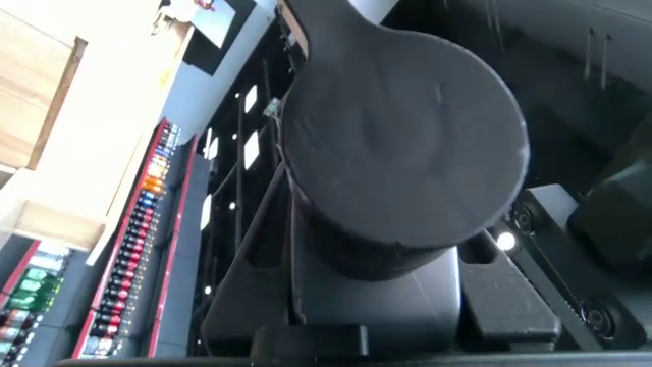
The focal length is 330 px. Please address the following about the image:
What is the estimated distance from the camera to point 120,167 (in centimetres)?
92.8

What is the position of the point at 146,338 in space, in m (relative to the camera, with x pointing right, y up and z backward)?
(-1.216, -1.071, -2.226)

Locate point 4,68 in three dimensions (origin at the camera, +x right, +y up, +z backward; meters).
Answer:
(-0.530, 0.186, -0.543)

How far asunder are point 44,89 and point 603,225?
30.49 inches

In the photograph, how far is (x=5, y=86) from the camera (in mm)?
558

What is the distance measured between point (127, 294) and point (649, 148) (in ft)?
9.08

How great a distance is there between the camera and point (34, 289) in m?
1.93

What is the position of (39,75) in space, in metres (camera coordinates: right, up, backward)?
(-0.488, 0.180, -0.560)

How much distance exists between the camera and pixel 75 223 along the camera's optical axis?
0.76m

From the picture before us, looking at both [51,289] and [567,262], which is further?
[51,289]

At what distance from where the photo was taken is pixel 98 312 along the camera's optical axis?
209.4 cm

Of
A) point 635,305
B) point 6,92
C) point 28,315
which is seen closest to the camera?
point 635,305

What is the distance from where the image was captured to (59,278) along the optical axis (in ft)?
6.75

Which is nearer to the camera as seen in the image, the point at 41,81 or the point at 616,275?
the point at 616,275

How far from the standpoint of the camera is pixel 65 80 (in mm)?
575

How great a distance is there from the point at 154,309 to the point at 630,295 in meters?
2.75

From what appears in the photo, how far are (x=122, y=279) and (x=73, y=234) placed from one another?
73.65 inches

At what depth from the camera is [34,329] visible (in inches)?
72.10

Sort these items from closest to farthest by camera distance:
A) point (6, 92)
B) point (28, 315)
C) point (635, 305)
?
point (635, 305) < point (6, 92) < point (28, 315)

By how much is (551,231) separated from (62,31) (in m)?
0.71

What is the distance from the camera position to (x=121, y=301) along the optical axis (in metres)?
2.25

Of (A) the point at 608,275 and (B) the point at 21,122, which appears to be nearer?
(A) the point at 608,275

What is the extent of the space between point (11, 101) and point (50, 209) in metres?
0.26
